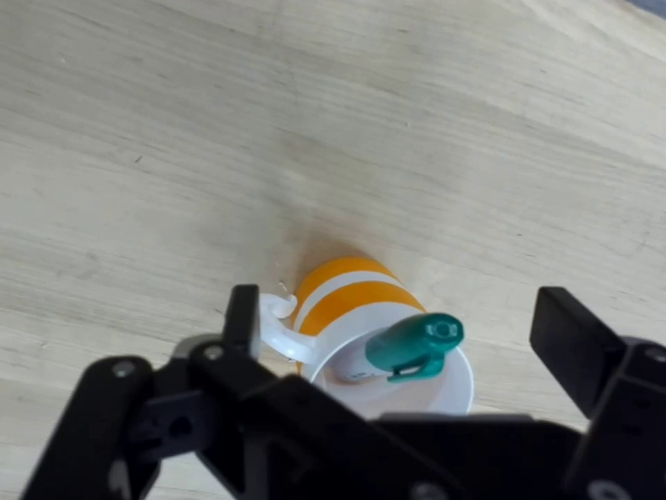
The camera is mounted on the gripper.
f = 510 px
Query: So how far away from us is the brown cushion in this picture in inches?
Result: No brown cushion visible
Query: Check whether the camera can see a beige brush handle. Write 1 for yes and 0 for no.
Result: 0
